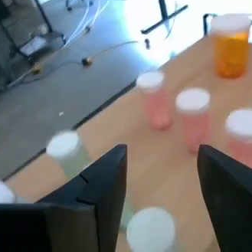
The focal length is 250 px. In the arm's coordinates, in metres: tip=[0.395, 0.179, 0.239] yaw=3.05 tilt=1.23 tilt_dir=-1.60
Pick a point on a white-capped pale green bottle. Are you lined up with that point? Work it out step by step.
White-capped pale green bottle: pixel (149, 227)
Where the gripper would land if lowered straight down: (173, 209)
Offset right in the picture ≈ -0.014 m
Offset up in the picture ≈ -0.009 m
Picture right, in the arm's axes = (cos(yaw), sin(yaw)) = (cos(3.05), sin(3.05)) = (-0.996, 0.091)
Picture up, in the arm's axes = (-sin(yaw), cos(yaw)) = (-0.091, -0.996)
Move = offset right × picture right + offset up × picture up = -0.014 × (-0.996, 0.091) + (-0.009) × (-0.091, -0.996) = (0.015, 0.008) m
New position = tip + move = (0.395, 0.179) + (0.015, 0.008) = (0.410, 0.187) m
Distance to move = √(0.015² + 0.008²) = 0.017 m
Lined up (within 0.02 m)? 0.017 < 0.02, so yes
